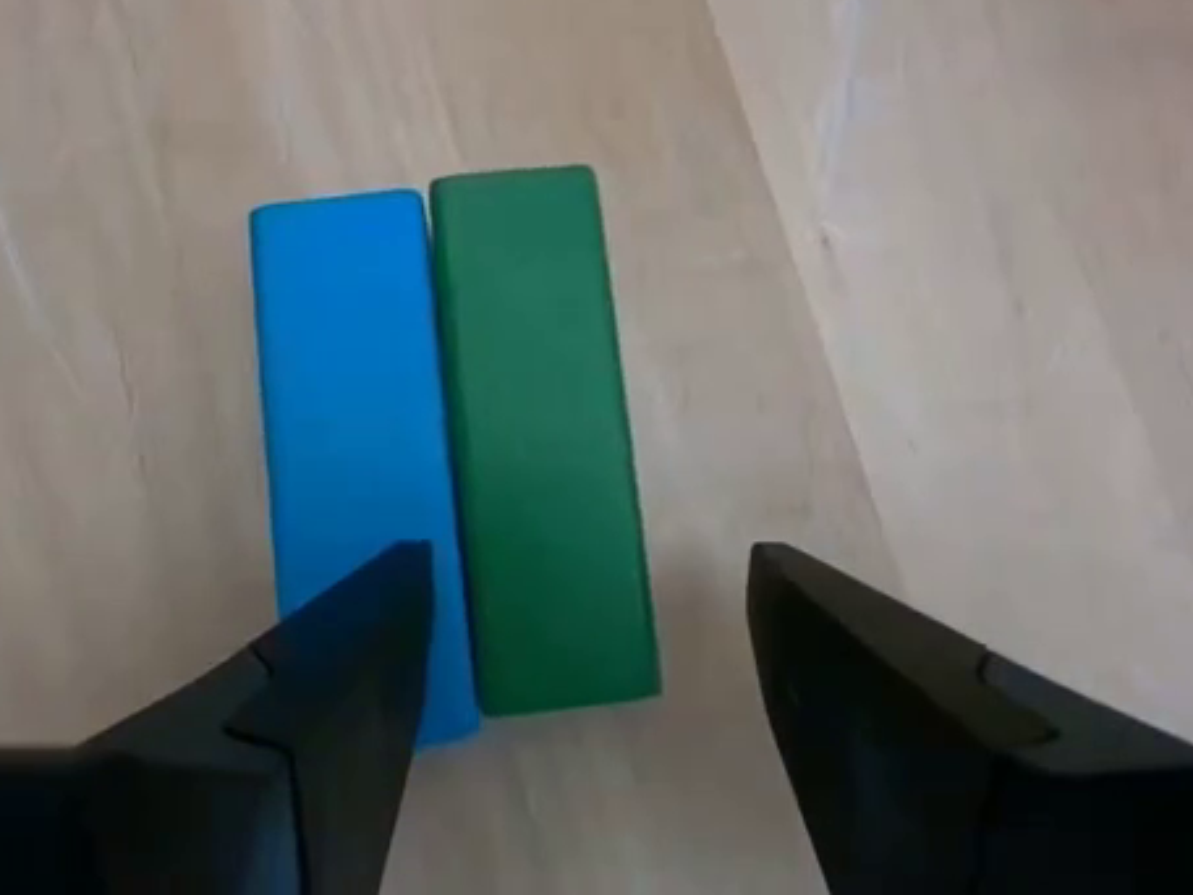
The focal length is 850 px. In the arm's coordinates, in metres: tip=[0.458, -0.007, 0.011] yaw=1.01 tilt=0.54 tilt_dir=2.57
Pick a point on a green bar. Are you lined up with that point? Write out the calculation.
Green bar: pixel (545, 438)
Where the gripper would land: (593, 571)
Error right in the picture ~ -0.007 m
Error up in the picture ~ 0.016 m
Picture right, in the arm's axes = (cos(yaw), sin(yaw)) = (cos(1.01), sin(1.01)) = (0.532, 0.847)
Picture up, in the arm's axes = (-sin(yaw), cos(yaw)) = (-0.847, 0.532)
Move = error right * picture right + error up * picture up = -0.007 * (0.532, 0.847) + 0.016 * (-0.847, 0.532) = (-0.017, 0.003) m
Goal = tip + move = (0.458, -0.007) + (-0.017, 0.003) = (0.441, -0.004) m
Distance to move = sqrt((-0.017)**2 + 0.003**2) = 0.017 m
Lined up (within 0.02 m)? 0.017 < 0.02, so yes
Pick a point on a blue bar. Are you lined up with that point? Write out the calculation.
Blue bar: pixel (354, 451)
Where the gripper would land: (593, 571)
Error right in the picture ~ -0.030 m
Error up in the picture ~ 0.014 m
Picture right, in the arm's axes = (cos(yaw), sin(yaw)) = (cos(1.01), sin(1.01)) = (0.532, 0.847)
Picture up, in the arm's axes = (-sin(yaw), cos(yaw)) = (-0.847, 0.532)
Move = error right * picture right + error up * picture up = -0.030 * (0.532, 0.847) + 0.014 * (-0.847, 0.532) = (-0.028, -0.018) m
Goal = tip + move = (0.458, -0.007) + (-0.028, -0.018) = (0.430, -0.025) m
Distance to move = sqrt((-0.028)**2 + (-0.018)**2) = 0.033 m
Lined up (within 0.02 m)? 0.033 >= 0.02, so no
